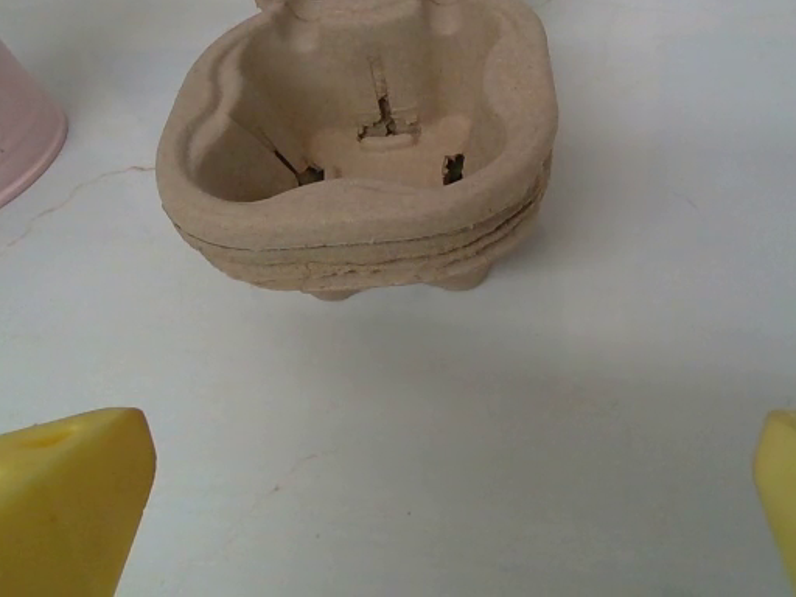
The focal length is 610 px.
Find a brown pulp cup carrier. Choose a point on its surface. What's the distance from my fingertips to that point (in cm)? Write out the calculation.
Where the fingertips would meet: at (453, 442), depth ≈ 9.4 cm
Brown pulp cup carrier: at (356, 142), depth ≈ 21.7 cm
Ahead = object depth − fingertip depth = 21.7 − 9.4 = 12.3 cm
Right of the fingertips ≈ -3.3 cm
Down from the fingertips ≈ -6.3 cm
Distance = √(ahead² + right² + down²) = √(12.3² + (-3.3)² + (-6.3)²) = 14.2 cm
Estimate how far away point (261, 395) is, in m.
0.186
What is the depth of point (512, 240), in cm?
15.3
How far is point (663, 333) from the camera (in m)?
0.178
